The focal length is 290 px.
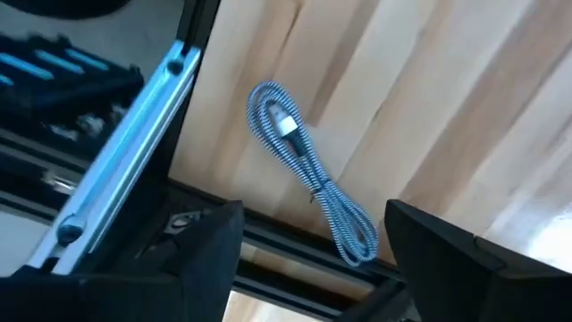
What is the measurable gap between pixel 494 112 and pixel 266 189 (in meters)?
0.180

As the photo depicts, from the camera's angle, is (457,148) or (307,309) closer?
(457,148)

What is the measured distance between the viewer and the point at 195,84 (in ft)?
0.686

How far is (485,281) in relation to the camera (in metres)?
0.060

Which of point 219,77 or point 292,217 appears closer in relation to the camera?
point 219,77

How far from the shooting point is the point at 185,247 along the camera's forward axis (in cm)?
6.8

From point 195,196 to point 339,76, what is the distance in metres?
0.146

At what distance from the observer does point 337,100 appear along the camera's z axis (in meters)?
0.208

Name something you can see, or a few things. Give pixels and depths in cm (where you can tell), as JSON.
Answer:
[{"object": "rail", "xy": [134, 134], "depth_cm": 18.3}, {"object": "white-and-blue braided cable", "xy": [304, 165]}]

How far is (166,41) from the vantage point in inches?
7.74

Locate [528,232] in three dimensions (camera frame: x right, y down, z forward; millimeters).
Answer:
(204, 61, 246)

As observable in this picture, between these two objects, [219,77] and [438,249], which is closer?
[438,249]

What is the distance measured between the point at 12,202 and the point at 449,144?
334 millimetres

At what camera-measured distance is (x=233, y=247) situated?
0.301 ft

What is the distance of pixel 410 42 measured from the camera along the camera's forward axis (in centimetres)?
19.1

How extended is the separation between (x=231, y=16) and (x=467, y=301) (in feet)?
0.638

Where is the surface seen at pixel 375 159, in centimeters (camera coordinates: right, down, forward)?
(6.5, -0.1, 22.5)

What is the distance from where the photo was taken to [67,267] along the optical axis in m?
0.146
